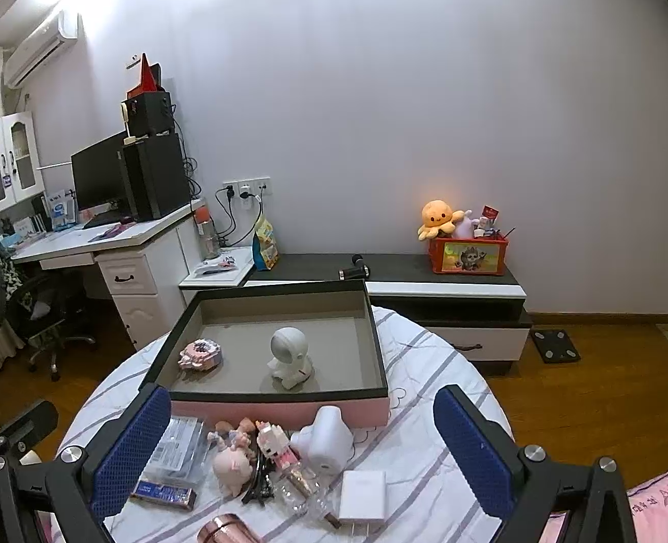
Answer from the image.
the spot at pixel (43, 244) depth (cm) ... 130.6
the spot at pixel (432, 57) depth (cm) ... 108.4
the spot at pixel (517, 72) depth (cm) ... 103.7
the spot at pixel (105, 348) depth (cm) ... 151.2
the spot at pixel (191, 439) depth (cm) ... 26.1
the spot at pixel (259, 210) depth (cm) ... 146.7
